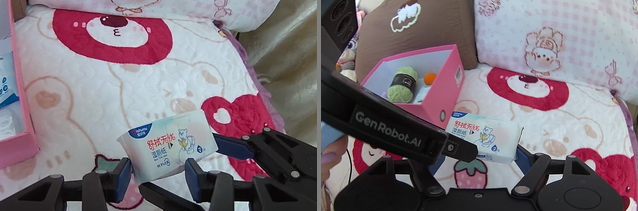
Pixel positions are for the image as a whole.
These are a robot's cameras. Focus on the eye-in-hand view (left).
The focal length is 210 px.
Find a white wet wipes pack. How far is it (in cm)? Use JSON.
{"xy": [169, 148], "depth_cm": 16.5}
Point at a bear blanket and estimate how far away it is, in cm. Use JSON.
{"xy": [99, 87], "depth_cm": 30.2}
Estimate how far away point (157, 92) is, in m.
0.340
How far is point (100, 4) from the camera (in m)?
0.334
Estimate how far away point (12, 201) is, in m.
0.061
